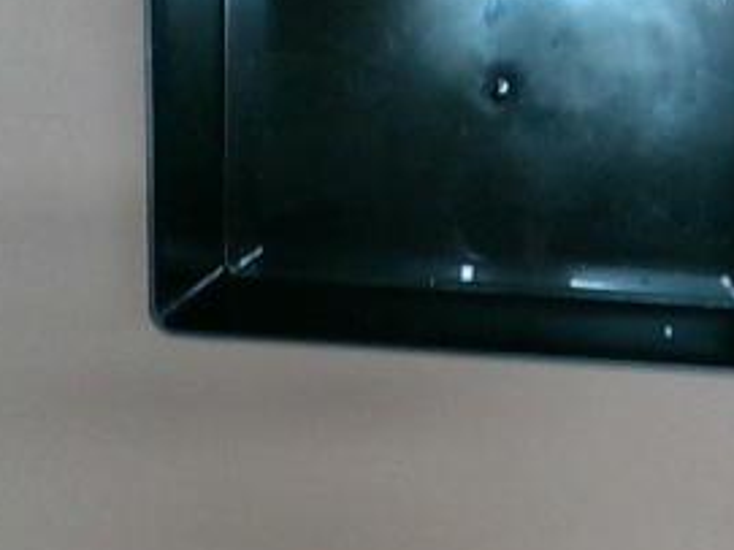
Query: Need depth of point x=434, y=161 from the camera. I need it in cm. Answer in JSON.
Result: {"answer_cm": 58.6}
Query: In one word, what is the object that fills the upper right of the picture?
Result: Tray
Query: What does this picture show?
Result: It shows the corner of a shiny black tray with raised sides, resting on a plain greyish-beige surface.
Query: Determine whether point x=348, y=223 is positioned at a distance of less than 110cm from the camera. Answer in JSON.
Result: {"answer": true}
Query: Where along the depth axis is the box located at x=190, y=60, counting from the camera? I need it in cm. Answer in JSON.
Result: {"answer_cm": 55.0}
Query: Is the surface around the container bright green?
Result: No, the surface around it is a dull greyish beige.
